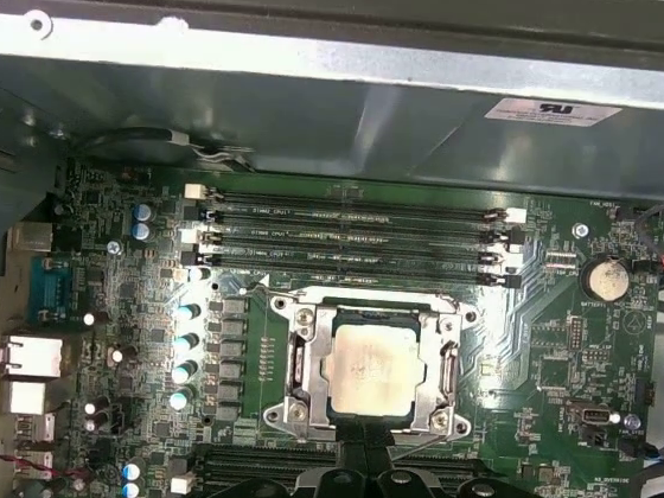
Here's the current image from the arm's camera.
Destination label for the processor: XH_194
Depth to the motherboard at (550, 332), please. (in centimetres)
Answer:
23.4
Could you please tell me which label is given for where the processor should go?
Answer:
The processor should go to XH_194.
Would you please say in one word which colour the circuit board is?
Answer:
Green
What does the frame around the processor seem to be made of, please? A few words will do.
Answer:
Shiny silver metal
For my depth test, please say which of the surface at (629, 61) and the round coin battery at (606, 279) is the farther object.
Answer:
round coin battery at (606, 279)
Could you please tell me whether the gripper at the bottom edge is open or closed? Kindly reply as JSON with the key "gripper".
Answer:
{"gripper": "closed"}
